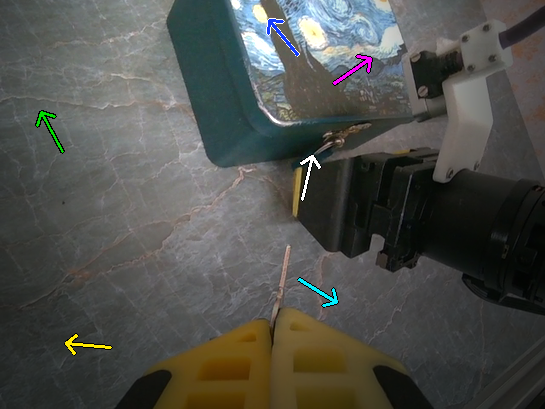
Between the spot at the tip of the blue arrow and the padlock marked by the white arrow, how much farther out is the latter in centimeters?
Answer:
Looks like 6.8 centimetres.
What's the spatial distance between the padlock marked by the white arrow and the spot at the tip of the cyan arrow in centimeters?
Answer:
It comes to 11.6 centimetres.
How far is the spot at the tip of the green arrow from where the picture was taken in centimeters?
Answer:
18.2 centimetres from the camera.
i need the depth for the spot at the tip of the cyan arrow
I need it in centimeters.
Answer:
Around 26.4 centimetres.
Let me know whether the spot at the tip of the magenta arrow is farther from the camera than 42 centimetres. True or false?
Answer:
false
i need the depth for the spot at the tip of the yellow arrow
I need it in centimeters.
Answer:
16.2 centimetres.
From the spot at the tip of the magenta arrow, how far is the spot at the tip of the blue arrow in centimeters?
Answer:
Estimated: 8.8 centimetres.
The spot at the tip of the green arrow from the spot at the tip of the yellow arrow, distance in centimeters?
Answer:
I'd say 12.3 centimetres.
